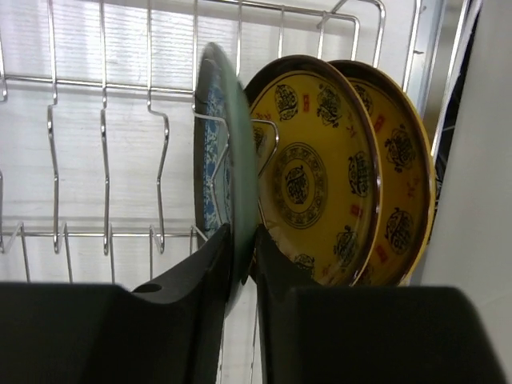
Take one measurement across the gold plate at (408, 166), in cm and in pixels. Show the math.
Actual span ≈ 10.7 cm
Opposite edges: (376, 68), (403, 280)
Span in pixels = sqrt((403 - 376)^2 + (280 - 68)^2) = 214 px
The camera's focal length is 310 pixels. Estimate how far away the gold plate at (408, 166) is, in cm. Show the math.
Depth = focal length * actual span / span in pixels = 310 * 10.7 / 214 = 15.5 cm
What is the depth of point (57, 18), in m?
0.21
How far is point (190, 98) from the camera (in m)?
0.24
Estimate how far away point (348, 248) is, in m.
0.16
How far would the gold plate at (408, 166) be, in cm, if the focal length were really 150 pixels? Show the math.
Depth = focal length * actual span / span in pixels = 150 * 10.7 / 214 = 7.5 cm
